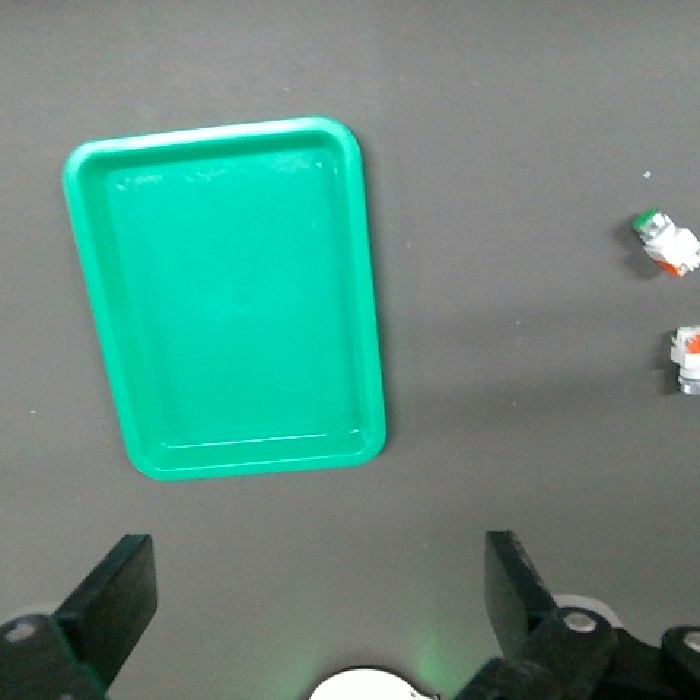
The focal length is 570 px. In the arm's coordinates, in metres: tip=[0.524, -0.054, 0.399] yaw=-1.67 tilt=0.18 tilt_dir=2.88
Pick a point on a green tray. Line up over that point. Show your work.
Green tray: at (222, 236)
Spot straight below the gripper: (357, 317)
Gap right in the image ≈ -0.127 m
Gap up in the image ≈ 0.076 m
Image right, in the arm's axes = (cos(yaw), sin(yaw)) = (cos(-1.67), sin(-1.67)) = (-0.099, -0.995)
Image up, in the arm's axes = (-sin(yaw), cos(yaw)) = (0.995, -0.099)
Move = gap right × image right + gap up × image up = -0.127 × (-0.099, -0.995) + 0.076 × (0.995, -0.099) = (0.088, 0.119) m
New position = tip + move = (0.524, -0.054) + (0.088, 0.119) = (0.612, 0.065) m
Length of the move = √(0.088² + 0.119²) = 0.148 m
Already lined up (within 0.02 m)? 0.148 ≥ 0.02, so no
